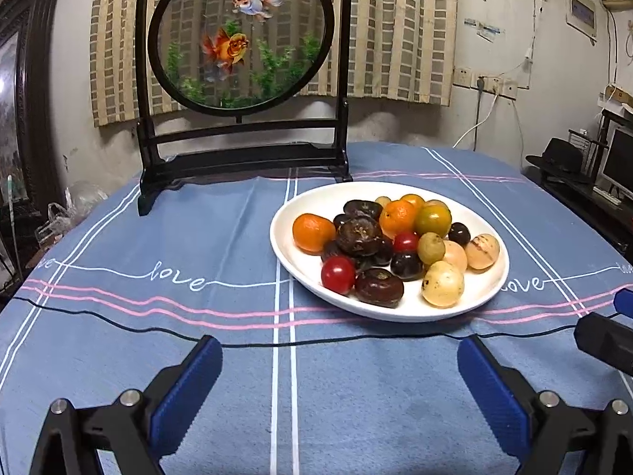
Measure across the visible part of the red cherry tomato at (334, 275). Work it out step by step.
True size ≈ 2.8 cm
Edges: (321, 275), (355, 275)
Size in pixels = 355 − 321 = 34 px
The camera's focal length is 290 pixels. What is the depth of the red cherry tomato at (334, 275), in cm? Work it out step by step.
Distance from the camera = focal length × true size ÷ size in pixels = 290 × 2.8 ÷ 34 = 23.9 cm
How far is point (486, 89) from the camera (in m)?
1.005
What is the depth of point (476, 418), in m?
0.163
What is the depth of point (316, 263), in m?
0.292
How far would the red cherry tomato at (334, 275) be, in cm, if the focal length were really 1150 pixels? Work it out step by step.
Distance from the camera = focal length × true size ÷ size in pixels = 1150 × 2.8 ÷ 34 = 94.7 cm
